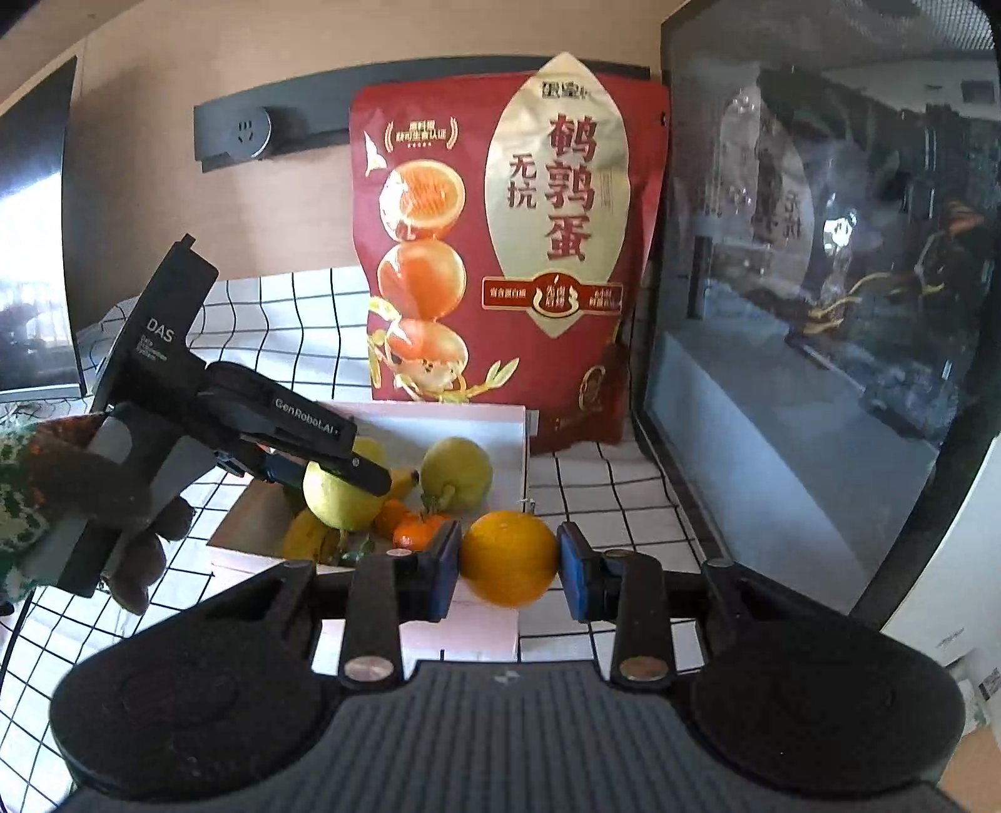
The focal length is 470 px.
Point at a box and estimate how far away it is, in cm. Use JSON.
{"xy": [477, 630], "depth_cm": 24.7}
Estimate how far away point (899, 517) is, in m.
0.122
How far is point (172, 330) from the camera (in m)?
0.179
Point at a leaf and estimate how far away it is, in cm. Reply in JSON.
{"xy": [508, 368], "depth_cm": 39.9}
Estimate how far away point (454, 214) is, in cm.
34.9
